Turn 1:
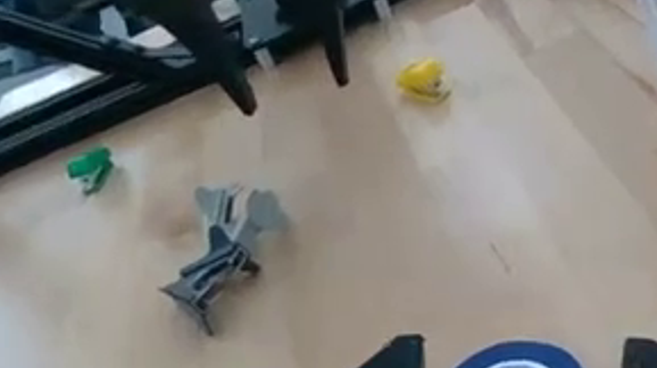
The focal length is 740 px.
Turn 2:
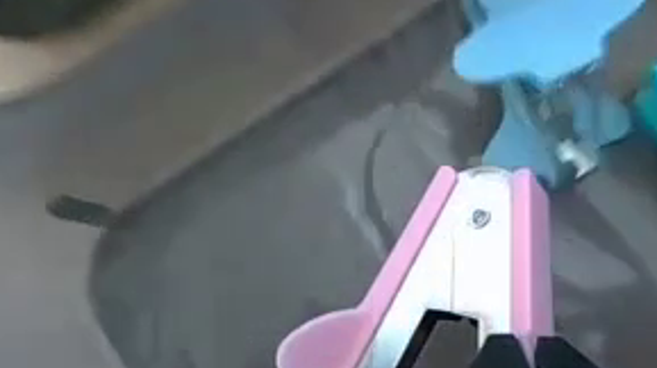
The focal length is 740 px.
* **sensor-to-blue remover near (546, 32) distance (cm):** 13
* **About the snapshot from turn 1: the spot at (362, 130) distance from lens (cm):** 51
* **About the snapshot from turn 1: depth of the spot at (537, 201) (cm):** 38
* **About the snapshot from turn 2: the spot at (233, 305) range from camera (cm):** 18
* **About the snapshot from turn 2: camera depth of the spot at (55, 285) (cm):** 19
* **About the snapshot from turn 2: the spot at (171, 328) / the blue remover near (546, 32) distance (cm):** 11
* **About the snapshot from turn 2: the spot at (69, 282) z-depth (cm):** 19
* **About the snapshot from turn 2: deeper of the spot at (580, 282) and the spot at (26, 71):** spot at (26, 71)
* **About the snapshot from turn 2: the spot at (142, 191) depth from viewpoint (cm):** 19
